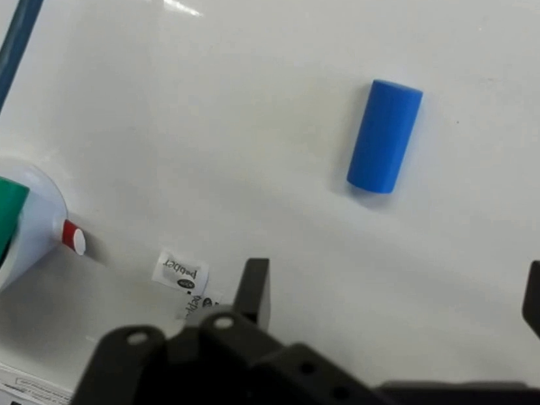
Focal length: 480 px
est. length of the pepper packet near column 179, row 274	0.038 m
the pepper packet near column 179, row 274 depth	0.346 m
